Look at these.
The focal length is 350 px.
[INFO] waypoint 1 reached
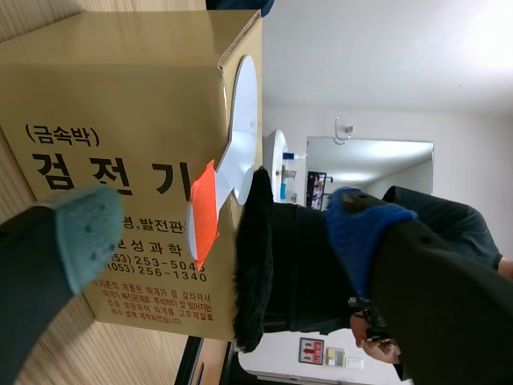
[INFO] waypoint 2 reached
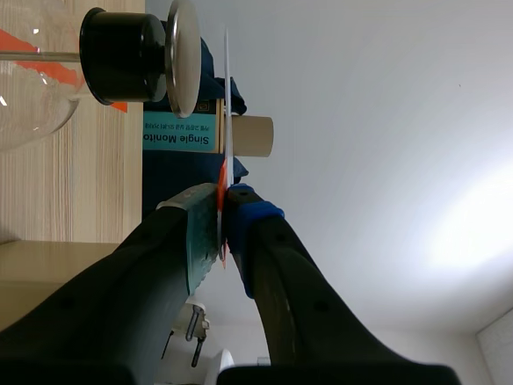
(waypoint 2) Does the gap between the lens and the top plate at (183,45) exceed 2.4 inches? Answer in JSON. {"answer": true}
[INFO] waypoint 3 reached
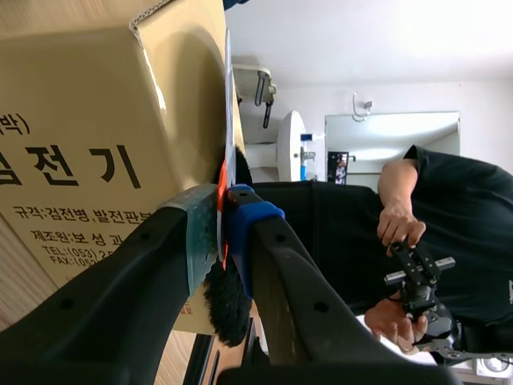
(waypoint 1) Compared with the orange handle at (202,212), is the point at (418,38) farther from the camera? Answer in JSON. {"answer": true}
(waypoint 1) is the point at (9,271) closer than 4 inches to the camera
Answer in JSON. {"answer": true}
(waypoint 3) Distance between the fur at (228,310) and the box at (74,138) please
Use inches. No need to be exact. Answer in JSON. {"answer_in": 4}
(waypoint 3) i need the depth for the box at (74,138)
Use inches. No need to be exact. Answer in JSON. {"answer_in": 5}
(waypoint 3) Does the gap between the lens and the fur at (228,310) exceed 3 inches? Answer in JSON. {"answer": true}
